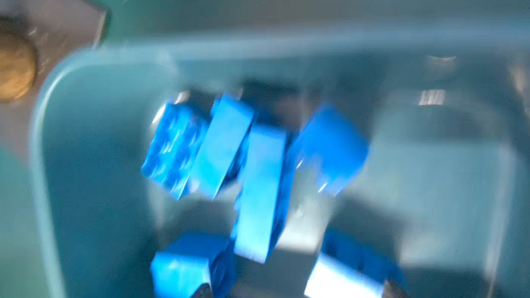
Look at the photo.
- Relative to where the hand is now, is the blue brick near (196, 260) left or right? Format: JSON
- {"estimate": "left"}
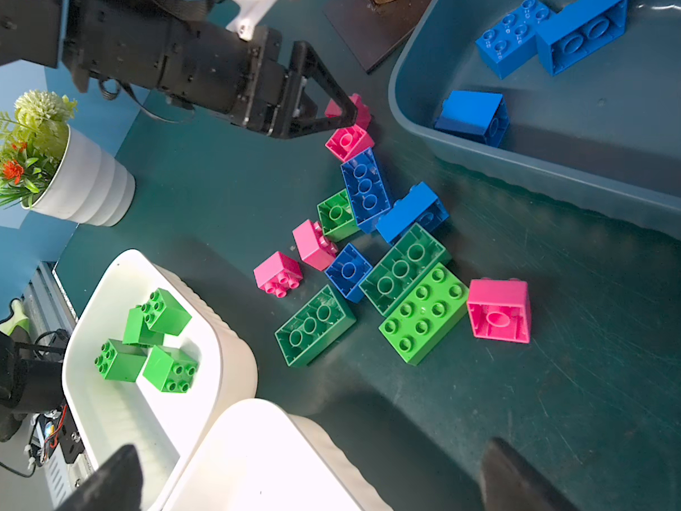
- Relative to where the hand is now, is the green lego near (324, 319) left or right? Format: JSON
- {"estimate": "right"}
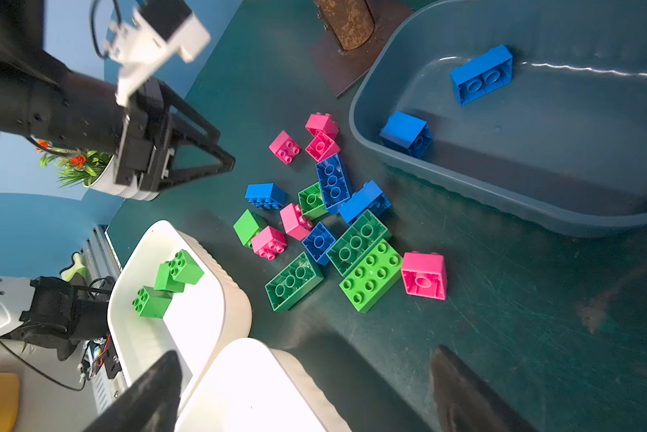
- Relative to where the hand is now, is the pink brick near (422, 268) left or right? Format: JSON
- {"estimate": "right"}
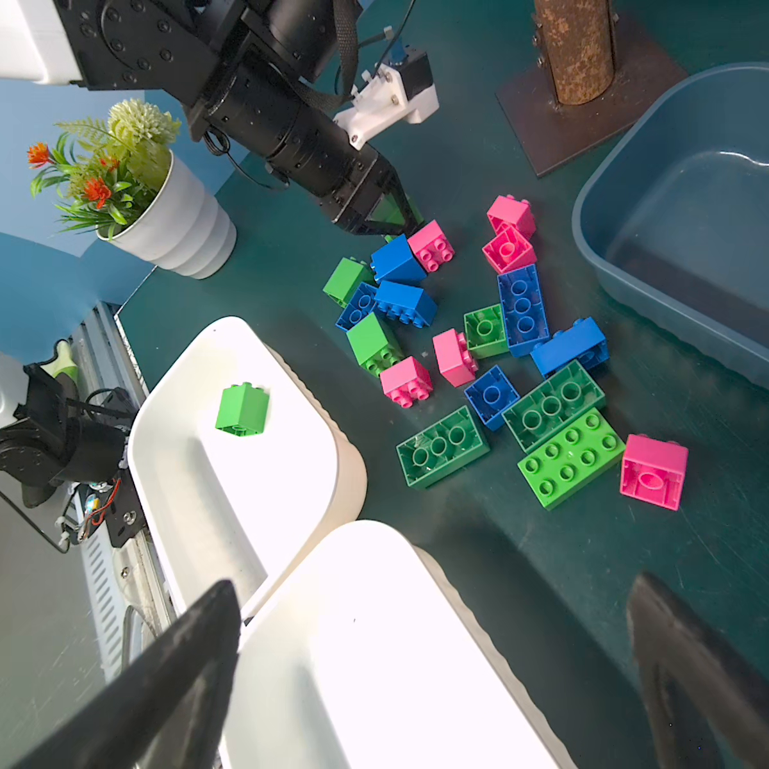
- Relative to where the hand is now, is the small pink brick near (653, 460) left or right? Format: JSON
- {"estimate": "right"}
